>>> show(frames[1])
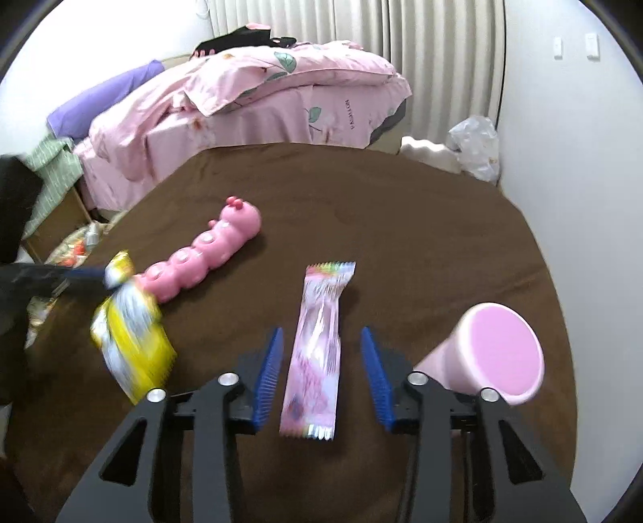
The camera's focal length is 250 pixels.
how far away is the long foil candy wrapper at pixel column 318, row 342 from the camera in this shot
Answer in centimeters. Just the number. 12.8
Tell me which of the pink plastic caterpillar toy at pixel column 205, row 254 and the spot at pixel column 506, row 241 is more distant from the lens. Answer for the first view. spot at pixel column 506, row 241
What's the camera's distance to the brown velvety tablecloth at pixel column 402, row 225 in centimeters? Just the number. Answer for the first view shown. 22.5
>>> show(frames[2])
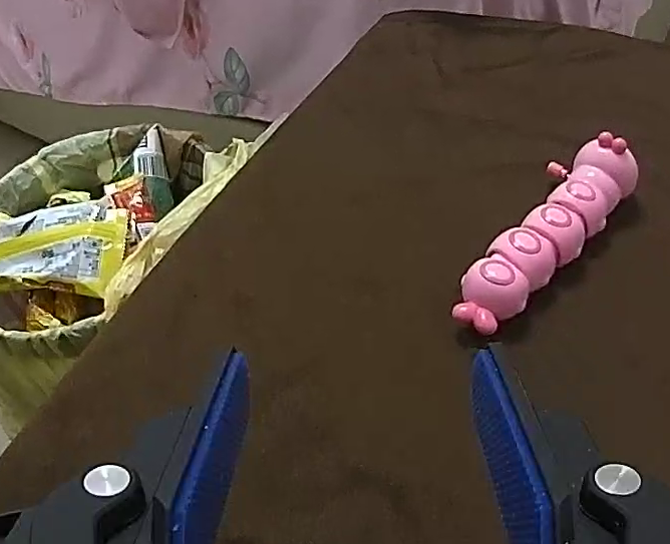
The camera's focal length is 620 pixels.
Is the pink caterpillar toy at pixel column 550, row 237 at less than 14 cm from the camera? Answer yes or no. No.
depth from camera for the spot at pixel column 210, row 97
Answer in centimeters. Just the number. 82.4
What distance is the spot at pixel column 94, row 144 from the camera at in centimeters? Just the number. 46.7
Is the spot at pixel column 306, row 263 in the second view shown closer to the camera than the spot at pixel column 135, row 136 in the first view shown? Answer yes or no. Yes.
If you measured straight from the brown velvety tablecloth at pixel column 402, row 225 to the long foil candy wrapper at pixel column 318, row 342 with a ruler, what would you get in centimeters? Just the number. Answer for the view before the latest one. 14.9
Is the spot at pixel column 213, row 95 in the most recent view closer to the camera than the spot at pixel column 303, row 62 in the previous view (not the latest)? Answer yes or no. No.
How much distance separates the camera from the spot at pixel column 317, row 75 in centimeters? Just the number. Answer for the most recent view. 68.1
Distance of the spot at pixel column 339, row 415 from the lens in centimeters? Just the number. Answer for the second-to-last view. 12.1
